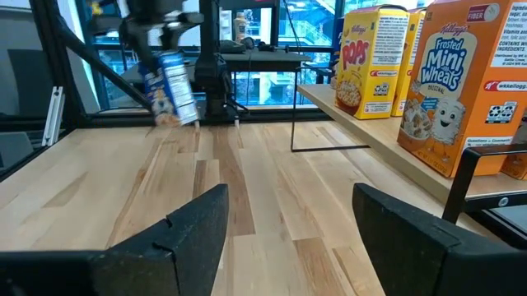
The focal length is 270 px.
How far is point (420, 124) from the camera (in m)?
0.224
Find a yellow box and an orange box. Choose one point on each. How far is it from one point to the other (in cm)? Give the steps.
Yellow box: at (375, 25), depth ≈ 28.2 cm
Orange box: at (465, 101), depth ≈ 18.0 cm
Difference across the image ≈ 10.1 cm
Depth difference = 28.2 - 18.0 = 10.2 cm
Total distance = √(difference across the image² + depth difference²) = √(10.1² + 10.2²) = 14.4 cm
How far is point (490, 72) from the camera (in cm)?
16.5
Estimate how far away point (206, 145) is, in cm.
61.6
